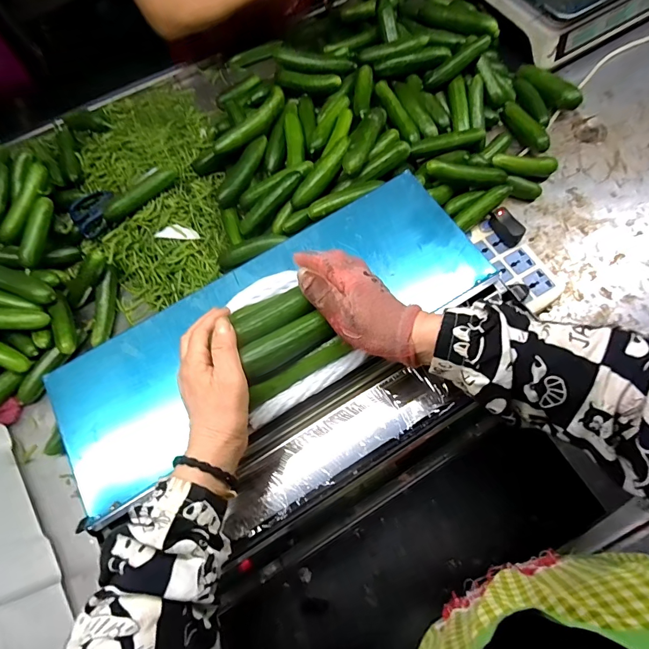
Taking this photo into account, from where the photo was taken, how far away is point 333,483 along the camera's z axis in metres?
0.37

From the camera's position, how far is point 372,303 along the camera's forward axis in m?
0.34

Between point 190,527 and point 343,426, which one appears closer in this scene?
point 190,527

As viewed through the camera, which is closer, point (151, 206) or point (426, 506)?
point (426, 506)

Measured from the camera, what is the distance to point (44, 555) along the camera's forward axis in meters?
0.50

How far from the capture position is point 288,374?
37.4 cm

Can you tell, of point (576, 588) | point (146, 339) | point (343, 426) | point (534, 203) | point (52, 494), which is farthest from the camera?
point (534, 203)

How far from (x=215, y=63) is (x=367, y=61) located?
0.33m

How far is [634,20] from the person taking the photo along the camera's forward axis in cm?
71.8

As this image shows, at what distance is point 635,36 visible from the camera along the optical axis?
2.394ft

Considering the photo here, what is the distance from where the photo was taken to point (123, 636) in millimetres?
242

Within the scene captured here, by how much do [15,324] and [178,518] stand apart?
1.512ft

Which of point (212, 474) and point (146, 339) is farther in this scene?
point (146, 339)

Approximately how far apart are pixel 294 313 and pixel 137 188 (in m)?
0.45

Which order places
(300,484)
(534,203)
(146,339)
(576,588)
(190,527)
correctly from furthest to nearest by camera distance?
1. (534,203)
2. (146,339)
3. (300,484)
4. (190,527)
5. (576,588)

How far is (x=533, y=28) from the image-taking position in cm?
68.1

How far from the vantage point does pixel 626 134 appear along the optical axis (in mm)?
675

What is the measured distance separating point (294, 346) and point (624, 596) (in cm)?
27.5

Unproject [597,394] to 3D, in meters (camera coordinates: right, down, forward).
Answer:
(0.195, 0.050, 0.281)

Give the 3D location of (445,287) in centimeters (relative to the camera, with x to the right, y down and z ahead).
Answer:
(13.5, -4.2, 43.6)

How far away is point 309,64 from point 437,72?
0.22m

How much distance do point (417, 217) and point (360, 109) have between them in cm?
29.4

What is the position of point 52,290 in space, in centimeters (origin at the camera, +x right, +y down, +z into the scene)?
(-41.0, -5.1, 59.2)
